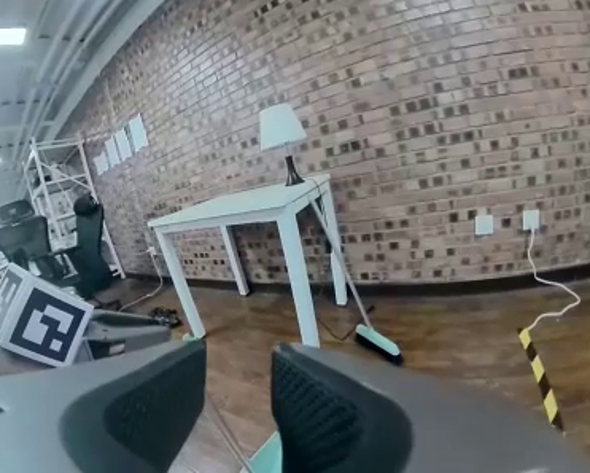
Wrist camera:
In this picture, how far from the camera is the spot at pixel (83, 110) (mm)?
It's 1835 mm away.
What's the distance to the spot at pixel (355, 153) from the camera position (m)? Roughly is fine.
Close to 1.18 m.
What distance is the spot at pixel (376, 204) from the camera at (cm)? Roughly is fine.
The spot at pixel (376, 204) sits about 124 cm away.
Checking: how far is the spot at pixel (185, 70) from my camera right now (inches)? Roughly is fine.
Somewhere near 51 in.
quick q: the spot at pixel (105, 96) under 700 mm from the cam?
No.
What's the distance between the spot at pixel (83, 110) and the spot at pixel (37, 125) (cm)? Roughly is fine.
approx 127 cm
